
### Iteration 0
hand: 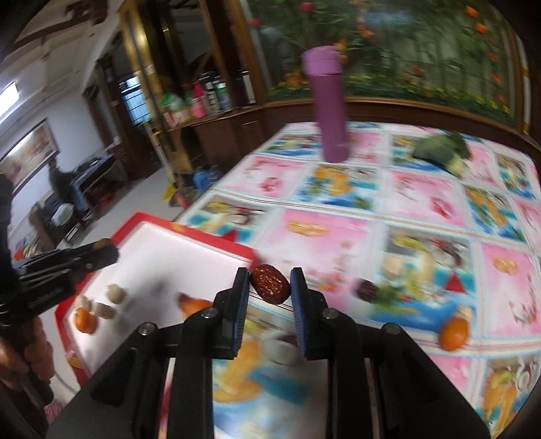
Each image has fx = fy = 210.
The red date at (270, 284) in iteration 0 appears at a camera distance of 11.5 centimeters.

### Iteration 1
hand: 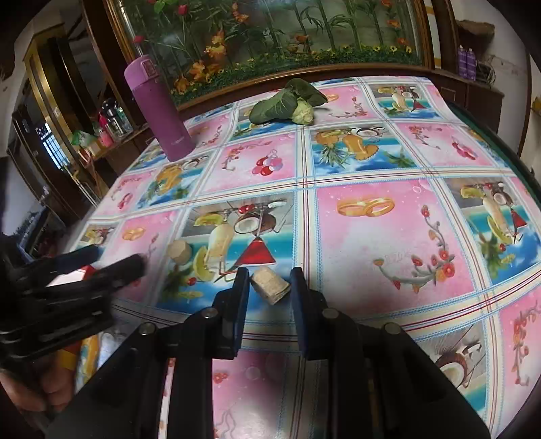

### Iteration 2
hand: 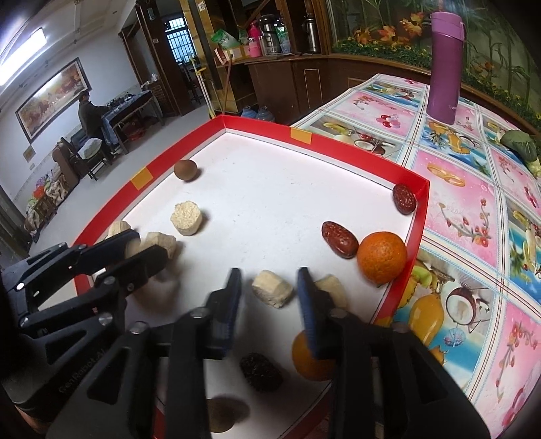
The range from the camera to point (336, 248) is 13.5 centimeters.

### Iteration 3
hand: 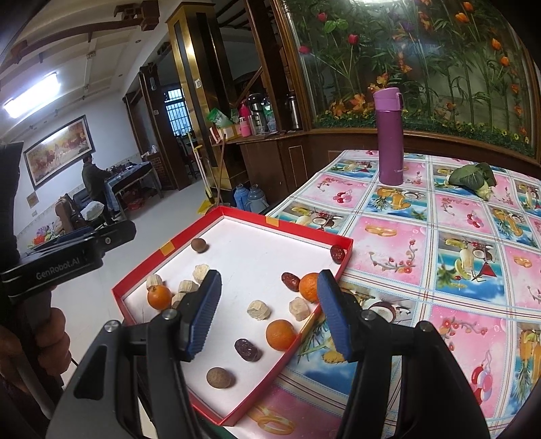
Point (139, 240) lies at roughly 217.2 centimeters from the camera.
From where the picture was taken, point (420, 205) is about 32.6 centimeters away.
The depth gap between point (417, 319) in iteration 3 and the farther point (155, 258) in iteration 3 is 14.6 centimeters.
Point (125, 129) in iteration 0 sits 255.6 centimeters from the camera.
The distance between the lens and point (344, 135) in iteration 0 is 34.5 centimeters.
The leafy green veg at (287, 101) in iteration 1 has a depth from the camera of 30.1 centimeters.
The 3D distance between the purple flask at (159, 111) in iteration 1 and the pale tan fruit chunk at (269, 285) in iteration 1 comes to 35.7 centimeters.
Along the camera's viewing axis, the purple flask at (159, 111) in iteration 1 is 30.1 centimeters out.
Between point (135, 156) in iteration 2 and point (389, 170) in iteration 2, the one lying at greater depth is point (135, 156) in iteration 2.
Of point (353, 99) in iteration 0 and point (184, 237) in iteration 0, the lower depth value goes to point (184, 237) in iteration 0.
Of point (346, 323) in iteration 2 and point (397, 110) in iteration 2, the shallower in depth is point (346, 323) in iteration 2.
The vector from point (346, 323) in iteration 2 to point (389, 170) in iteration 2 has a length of 14.4 centimeters.
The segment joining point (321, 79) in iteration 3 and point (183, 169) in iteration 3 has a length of 295.9 centimeters.
